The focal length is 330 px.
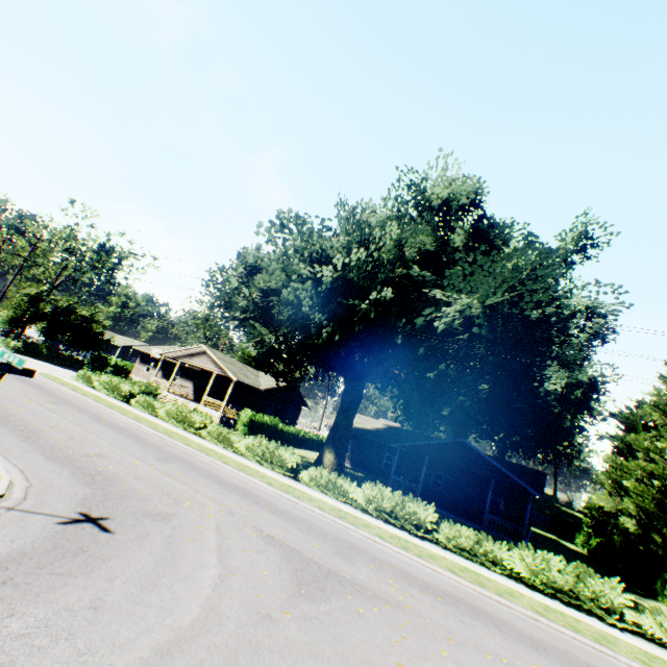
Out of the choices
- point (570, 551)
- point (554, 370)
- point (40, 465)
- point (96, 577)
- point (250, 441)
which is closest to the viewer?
point (96, 577)

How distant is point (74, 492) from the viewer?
786 cm

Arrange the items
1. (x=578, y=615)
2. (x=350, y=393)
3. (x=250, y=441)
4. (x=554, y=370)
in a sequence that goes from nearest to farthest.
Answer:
(x=578, y=615) → (x=250, y=441) → (x=350, y=393) → (x=554, y=370)

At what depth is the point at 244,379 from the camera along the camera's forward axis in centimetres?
3278

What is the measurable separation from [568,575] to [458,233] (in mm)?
18675

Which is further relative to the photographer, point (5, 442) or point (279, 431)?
point (279, 431)

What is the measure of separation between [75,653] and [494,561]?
15032 mm

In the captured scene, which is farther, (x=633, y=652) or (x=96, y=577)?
(x=633, y=652)

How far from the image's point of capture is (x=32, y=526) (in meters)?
5.99

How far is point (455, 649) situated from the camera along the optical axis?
6.87m

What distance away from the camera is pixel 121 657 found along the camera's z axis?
13.3ft

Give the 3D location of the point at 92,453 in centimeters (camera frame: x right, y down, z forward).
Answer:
(-800, 399, 1105)

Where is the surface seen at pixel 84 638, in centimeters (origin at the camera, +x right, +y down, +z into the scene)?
(-308, 377, 413)

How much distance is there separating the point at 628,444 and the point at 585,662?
34.6 meters

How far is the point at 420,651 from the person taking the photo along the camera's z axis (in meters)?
6.35

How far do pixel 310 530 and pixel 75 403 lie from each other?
15361 mm

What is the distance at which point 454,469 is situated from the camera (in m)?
30.7

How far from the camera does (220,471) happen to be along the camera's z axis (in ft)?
48.1

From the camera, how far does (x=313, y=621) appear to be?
6.11 m

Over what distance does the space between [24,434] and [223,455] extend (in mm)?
8681

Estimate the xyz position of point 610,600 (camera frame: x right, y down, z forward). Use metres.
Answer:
(9.99, 9.65, 12.04)

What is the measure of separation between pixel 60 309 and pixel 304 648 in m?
42.9
